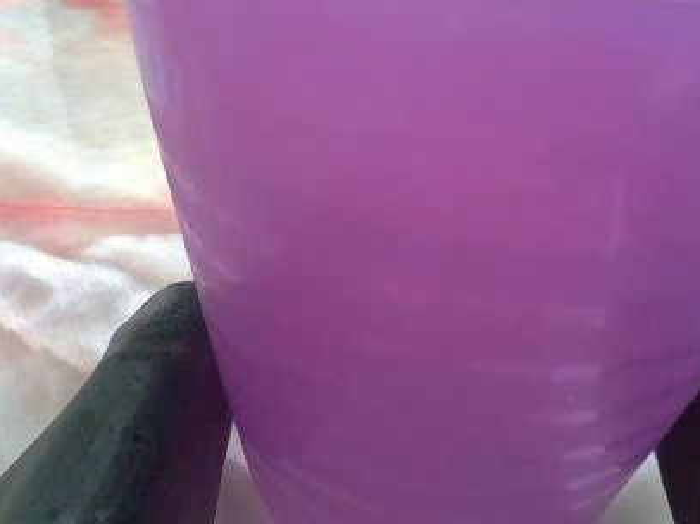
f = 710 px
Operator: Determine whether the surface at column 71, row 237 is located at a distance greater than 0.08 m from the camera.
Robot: yes
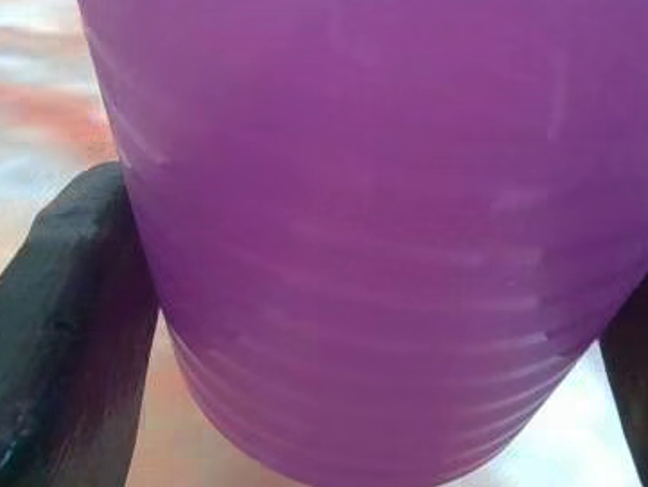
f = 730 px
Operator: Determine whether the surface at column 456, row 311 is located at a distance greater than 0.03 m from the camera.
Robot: yes
